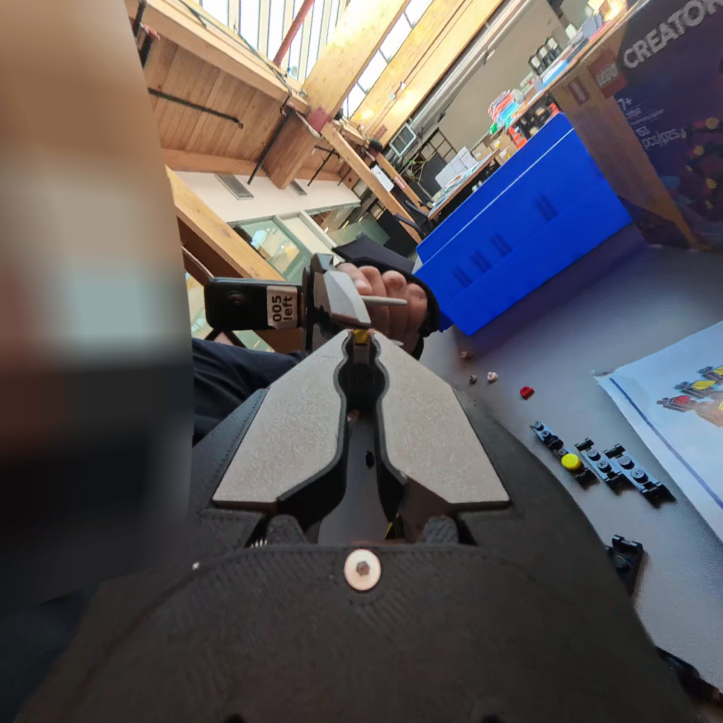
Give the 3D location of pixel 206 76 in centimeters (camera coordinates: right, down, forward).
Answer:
(-158.7, -291.1, 309.9)

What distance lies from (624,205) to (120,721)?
0.33m

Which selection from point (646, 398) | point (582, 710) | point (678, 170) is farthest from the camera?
point (678, 170)

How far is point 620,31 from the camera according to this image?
14.0cm

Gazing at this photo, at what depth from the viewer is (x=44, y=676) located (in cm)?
19.5

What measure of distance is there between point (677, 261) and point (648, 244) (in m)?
0.04

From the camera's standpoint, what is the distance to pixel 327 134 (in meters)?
4.59

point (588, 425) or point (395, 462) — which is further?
point (588, 425)

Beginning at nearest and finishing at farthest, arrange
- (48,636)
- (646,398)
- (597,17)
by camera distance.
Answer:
1. (646,398)
2. (48,636)
3. (597,17)

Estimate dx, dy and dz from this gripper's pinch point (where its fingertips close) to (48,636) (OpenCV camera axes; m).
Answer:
(-0.212, 0.201, 0.054)

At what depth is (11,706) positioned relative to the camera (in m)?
0.18

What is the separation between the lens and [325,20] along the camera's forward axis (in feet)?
14.63

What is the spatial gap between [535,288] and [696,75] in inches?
8.08

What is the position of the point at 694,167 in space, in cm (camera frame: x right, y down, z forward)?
(17.3, -10.1, 15.8)

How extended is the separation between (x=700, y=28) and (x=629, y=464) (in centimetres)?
17.4

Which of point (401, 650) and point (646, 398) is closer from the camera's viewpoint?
point (401, 650)

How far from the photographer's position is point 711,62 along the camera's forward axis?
120 mm

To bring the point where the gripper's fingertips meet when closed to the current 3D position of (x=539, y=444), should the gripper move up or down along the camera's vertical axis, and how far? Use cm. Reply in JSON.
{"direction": "down", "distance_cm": 6.4}

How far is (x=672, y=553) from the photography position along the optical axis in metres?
0.11

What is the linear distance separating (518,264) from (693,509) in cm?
25.3

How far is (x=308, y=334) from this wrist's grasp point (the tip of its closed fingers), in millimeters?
114

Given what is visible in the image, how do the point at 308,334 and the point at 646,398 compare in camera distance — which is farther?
the point at 308,334

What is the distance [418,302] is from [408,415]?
0.615 feet

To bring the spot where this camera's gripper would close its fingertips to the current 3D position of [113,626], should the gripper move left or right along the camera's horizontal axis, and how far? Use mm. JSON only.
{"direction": "left", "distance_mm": 38}

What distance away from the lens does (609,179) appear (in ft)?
0.72

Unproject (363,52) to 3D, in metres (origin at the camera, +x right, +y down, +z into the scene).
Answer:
(0.033, -4.144, 4.063)

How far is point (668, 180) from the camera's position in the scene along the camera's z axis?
0.580 ft
